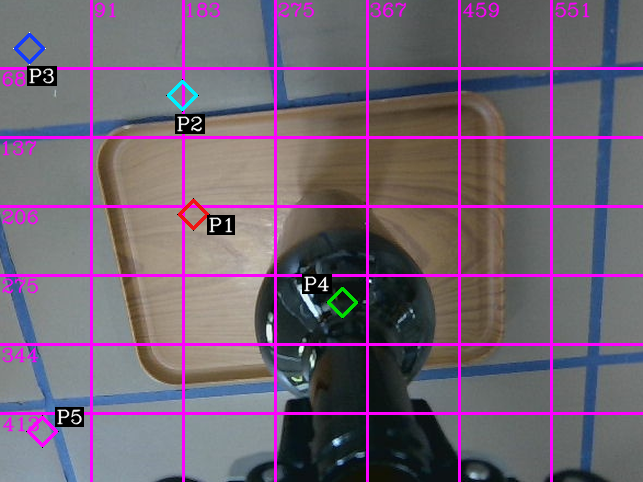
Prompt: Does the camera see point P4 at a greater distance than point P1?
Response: No.

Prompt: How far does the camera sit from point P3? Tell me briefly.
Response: Point P3 sits 37.9 cm from the camera.

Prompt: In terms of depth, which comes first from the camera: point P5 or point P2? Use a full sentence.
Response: Of point P5 and point P2, the camera is closer to point P2.

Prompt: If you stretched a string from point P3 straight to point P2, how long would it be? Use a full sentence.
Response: Going straight from point P3 to point P2 covers 11.8 cm.

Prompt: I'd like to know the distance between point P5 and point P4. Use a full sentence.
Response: In the real scene, point P5 and point P4 are separated by 42.4 cm, point to point.

